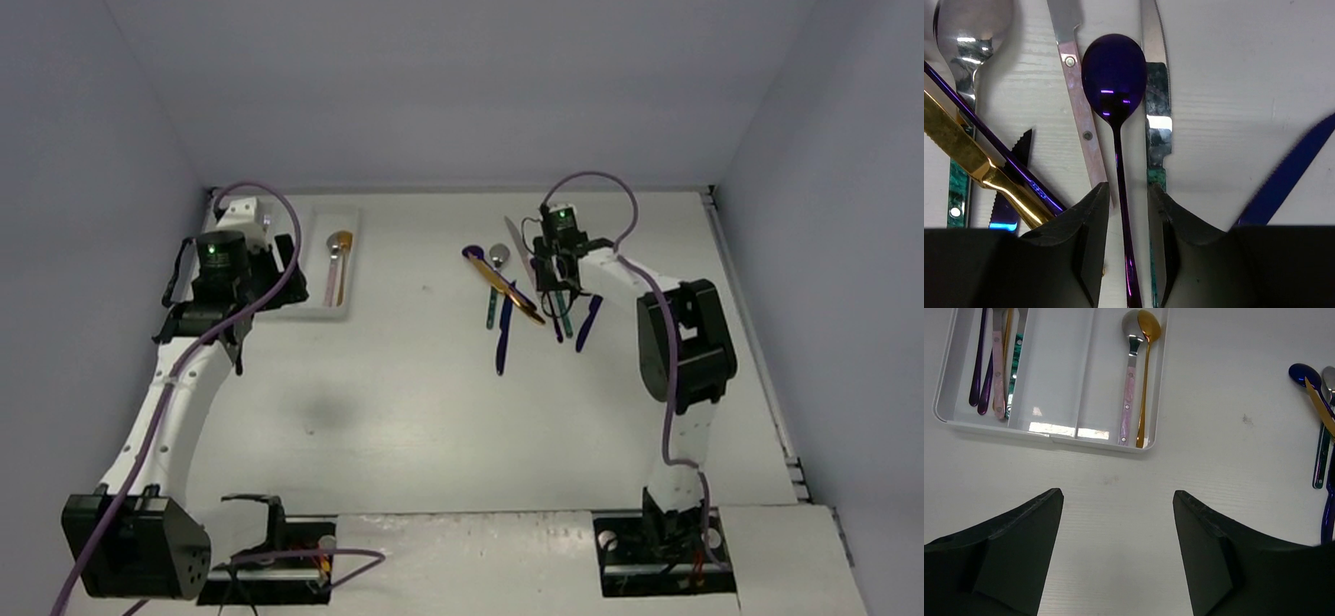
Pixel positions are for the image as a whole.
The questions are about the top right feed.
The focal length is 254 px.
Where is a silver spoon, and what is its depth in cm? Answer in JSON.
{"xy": [972, 32], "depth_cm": 14.2}
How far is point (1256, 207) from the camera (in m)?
0.177
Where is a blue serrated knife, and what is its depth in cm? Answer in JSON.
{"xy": [1290, 174], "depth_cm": 17.3}
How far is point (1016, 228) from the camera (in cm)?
17.7
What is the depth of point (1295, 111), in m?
0.167
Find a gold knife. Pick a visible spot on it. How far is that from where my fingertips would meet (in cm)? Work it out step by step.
Where the fingertips would meet: pixel (1127, 188), depth ~ 14.9 cm
Gold knife: pixel (969, 155), depth ~ 15.4 cm
Ahead = object depth - fingertip depth = 15.4 - 14.9 = 0.5 cm
Right of the fingertips ~ -9.7 cm
Down from the fingertips ~ -2.0 cm
Distance = sqrt(ahead**2 + right**2 + down**2) = sqrt(0.5**2 + (-9.7)**2 + (-2.0)**2) = 9.9 cm
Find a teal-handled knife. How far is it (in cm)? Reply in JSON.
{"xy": [1156, 128], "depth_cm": 16.4}
